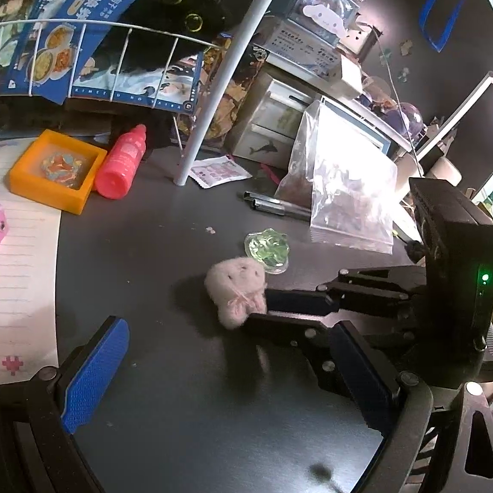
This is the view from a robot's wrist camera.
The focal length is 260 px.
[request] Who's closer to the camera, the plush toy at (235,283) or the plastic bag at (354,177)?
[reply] plush toy
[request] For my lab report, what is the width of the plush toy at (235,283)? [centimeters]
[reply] 4.1
